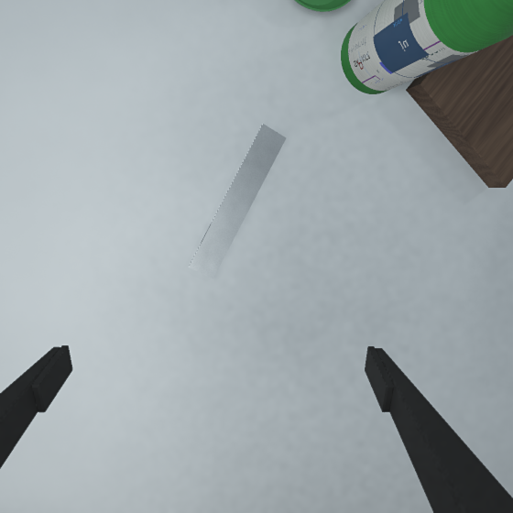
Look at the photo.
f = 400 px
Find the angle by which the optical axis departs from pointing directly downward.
About 16°

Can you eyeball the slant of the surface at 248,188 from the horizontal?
About 0°

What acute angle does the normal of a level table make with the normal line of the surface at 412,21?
About 90°

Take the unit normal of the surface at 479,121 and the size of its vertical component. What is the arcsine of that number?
About 90°

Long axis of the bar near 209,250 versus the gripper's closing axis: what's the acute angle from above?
About 62°

